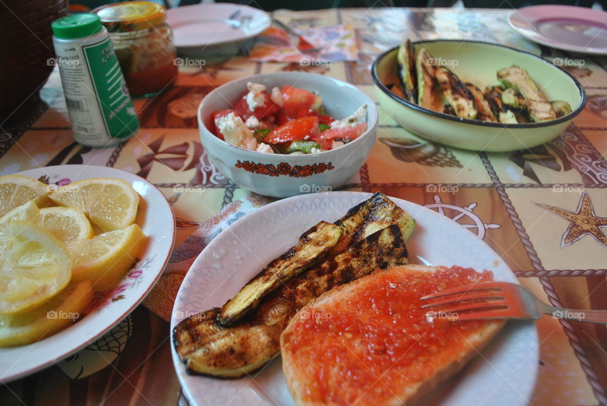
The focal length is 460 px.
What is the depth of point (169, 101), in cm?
50.7
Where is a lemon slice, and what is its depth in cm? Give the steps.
Position in the image: (101, 201)
Edge pixels: (53, 191), (136, 209)
Size in pixels = √((136 − 53)² + (209 − 191)²) = 85 px
Real size ≈ 6.1 cm
Depth = focal length × real size ÷ size in pixels = 460 × 6.1 ÷ 85 = 33.0 cm
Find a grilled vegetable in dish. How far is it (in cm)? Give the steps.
Position in the image: (285, 298)
Edge pixels: (188, 367), (406, 213)
Size in pixels = √((406 − 188)² + (367 − 213)²) = 267 px
Real size ≈ 15.7 cm
Depth = focal length × real size ÷ size in pixels = 460 × 15.7 ÷ 267 = 27.0 cm
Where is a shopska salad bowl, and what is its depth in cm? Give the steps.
Position in the image: (289, 164)
Edge pixels: (202, 140), (375, 135)
Size in pixels = √((375 − 202)² + (140 − 135)²) = 173 px
Real size ≈ 13.1 cm
Depth = focal length × real size ÷ size in pixels = 460 × 13.1 ÷ 173 = 34.8 cm
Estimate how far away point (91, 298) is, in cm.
27.6
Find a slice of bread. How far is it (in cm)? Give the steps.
Position in the image: (379, 339)
Edge pixels: (282, 369), (502, 322)
Size in pixels = √((502 − 282)² + (369 − 322)²) = 225 px
Real size ≈ 12.1 cm
Depth = focal length × real size ÷ size in pixels = 460 × 12.1 ÷ 225 = 24.7 cm
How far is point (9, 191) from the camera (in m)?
0.326
